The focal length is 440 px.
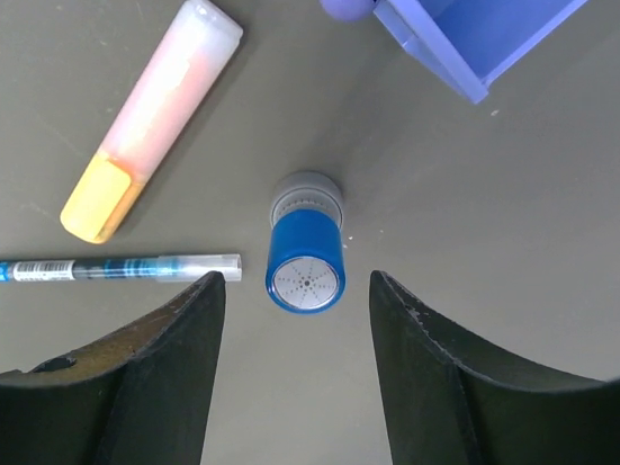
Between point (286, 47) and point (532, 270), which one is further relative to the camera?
point (532, 270)

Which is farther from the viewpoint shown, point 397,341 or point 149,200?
point 149,200

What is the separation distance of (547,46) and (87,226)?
0.205 meters

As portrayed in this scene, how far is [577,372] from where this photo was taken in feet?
0.845

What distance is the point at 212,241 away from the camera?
21.4 centimetres

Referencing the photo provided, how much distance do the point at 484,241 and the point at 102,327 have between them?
0.676 ft

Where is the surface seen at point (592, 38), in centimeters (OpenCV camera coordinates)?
(11.0, -7.5, 16.9)

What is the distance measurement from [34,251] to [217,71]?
0.440ft

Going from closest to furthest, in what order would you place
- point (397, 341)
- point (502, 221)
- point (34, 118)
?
1. point (397, 341)
2. point (34, 118)
3. point (502, 221)

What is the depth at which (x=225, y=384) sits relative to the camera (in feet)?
0.864

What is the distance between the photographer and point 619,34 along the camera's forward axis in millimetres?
168

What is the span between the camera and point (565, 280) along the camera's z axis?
226 millimetres

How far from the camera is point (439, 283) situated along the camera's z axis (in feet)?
0.742

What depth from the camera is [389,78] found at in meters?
0.176

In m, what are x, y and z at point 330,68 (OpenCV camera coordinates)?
(0.008, -0.066, 0.174)

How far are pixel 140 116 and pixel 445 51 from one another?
4.75 inches

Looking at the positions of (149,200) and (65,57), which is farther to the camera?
(149,200)

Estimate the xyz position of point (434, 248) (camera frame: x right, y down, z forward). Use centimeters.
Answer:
(6.1, 0.8, 21.6)

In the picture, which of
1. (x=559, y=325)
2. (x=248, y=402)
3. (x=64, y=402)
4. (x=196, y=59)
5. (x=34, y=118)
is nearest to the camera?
(x=64, y=402)

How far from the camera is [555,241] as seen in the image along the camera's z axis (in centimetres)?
21.4

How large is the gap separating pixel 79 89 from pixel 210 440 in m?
0.226

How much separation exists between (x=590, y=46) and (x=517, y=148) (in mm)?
46

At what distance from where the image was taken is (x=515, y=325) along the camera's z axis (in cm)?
24.0
